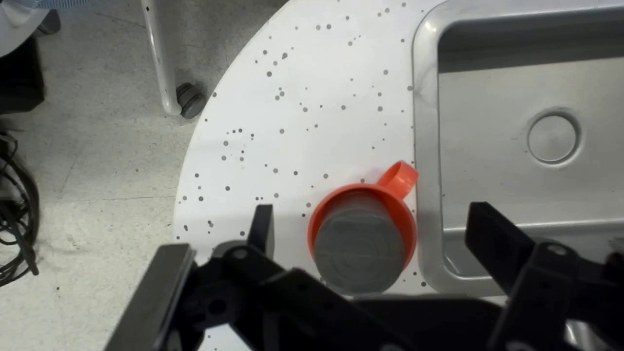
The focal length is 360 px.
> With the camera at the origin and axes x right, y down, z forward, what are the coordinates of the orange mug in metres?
(0.045, 0.005, 0.193)
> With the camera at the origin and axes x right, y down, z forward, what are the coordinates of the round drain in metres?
(0.189, -0.032, 0.279)
